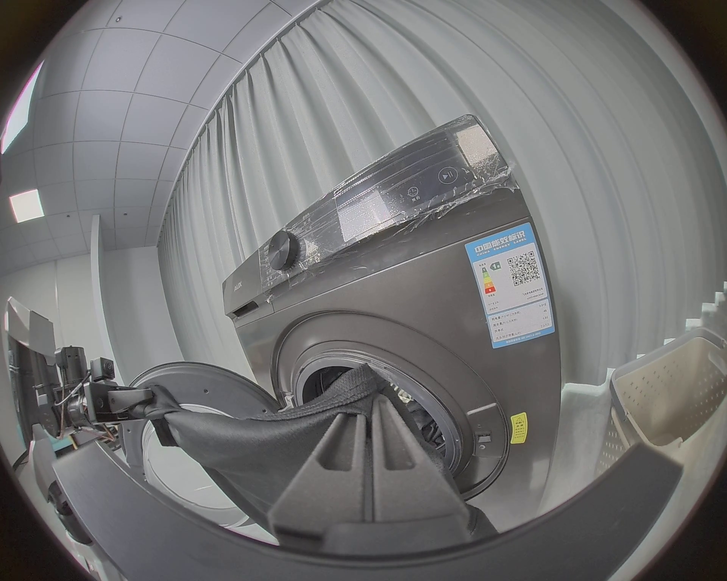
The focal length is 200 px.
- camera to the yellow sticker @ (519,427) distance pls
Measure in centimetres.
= 16.9
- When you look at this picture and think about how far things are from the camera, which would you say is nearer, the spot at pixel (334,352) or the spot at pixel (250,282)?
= spot at pixel (334,352)
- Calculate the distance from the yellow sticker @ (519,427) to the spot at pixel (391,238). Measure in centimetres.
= 27.6
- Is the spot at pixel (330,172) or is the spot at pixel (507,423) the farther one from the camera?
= spot at pixel (330,172)
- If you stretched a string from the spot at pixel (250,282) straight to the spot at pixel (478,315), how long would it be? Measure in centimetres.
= 37.7
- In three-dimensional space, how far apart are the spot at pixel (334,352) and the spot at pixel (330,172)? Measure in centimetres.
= 81.1
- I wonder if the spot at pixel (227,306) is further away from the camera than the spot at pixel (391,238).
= Yes
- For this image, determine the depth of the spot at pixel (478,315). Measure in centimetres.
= 18.0
